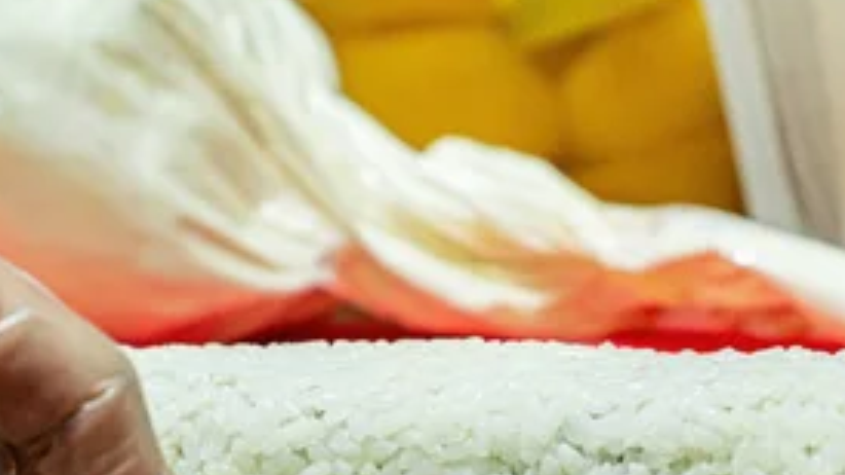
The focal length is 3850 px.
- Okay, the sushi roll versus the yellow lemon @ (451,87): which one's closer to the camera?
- the sushi roll
